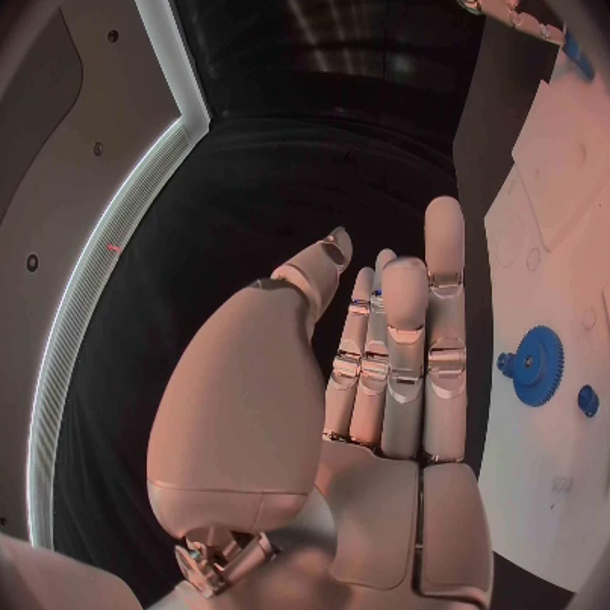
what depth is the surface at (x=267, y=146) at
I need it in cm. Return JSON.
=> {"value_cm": 109}
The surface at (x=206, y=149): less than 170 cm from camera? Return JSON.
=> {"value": true}
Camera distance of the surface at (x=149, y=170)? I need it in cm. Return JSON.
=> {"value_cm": 108}
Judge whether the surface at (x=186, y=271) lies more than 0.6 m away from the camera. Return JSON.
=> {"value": true}
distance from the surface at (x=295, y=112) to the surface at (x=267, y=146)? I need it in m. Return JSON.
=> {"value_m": 0.40}
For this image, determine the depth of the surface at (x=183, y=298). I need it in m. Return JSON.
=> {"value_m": 0.75}
